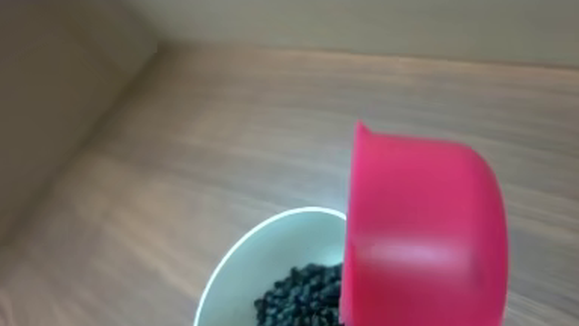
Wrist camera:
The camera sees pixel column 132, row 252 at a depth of 0.71 m.
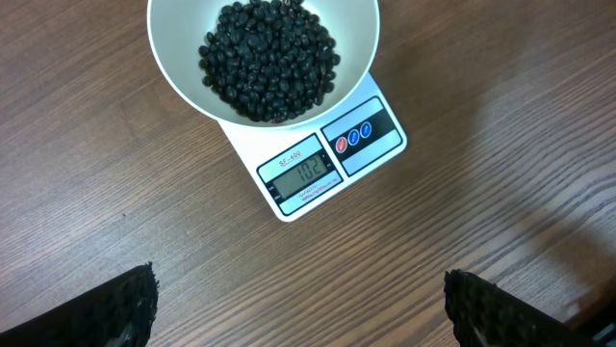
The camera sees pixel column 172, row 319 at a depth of 0.30 m.
